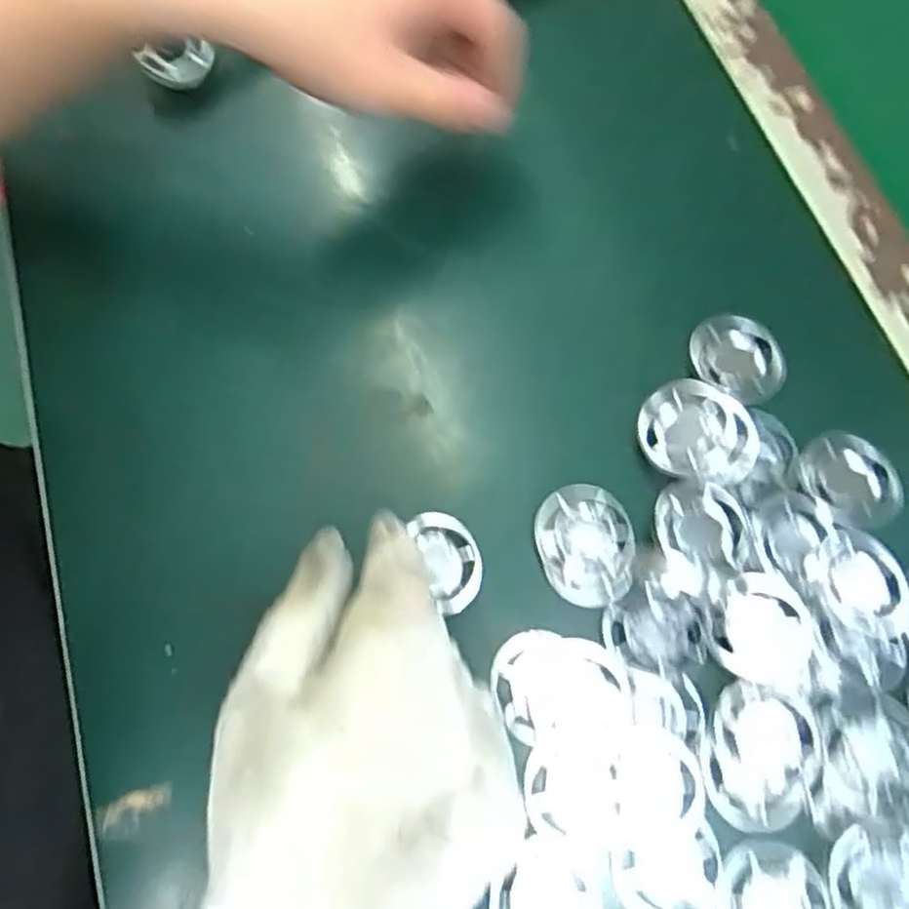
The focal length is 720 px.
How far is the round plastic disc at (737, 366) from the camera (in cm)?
33.6
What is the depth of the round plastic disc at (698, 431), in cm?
31.5
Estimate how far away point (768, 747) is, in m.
0.27
